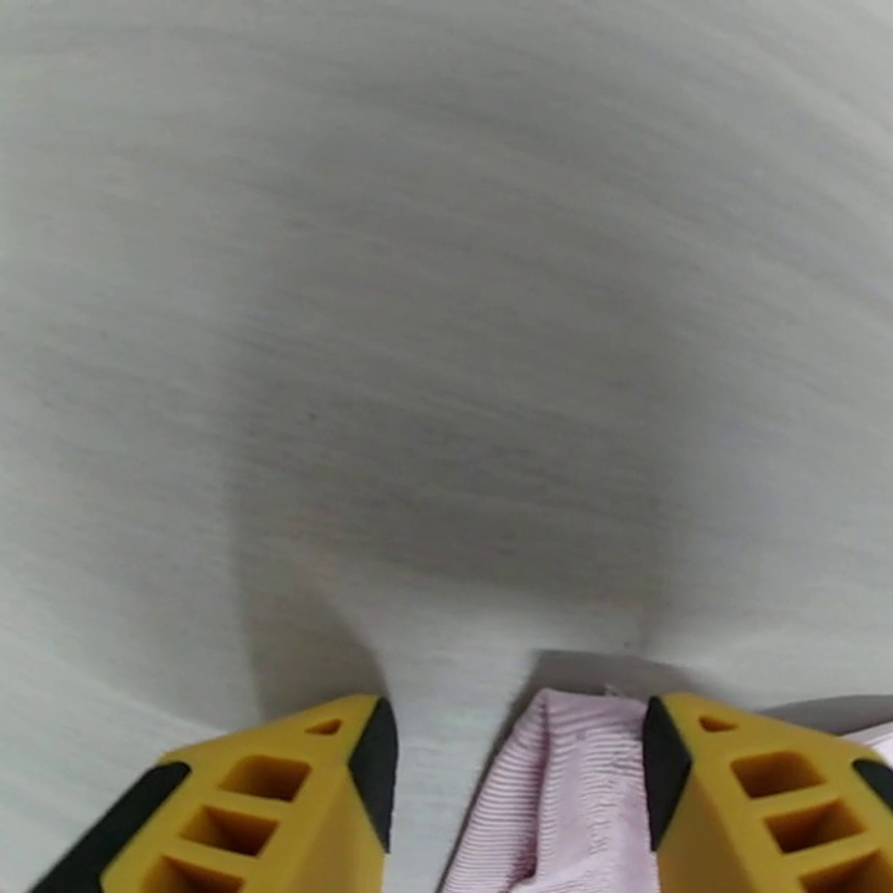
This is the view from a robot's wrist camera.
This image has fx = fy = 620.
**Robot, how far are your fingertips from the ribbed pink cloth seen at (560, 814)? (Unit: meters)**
The ribbed pink cloth seen at (560, 814) is 0.027 m away.

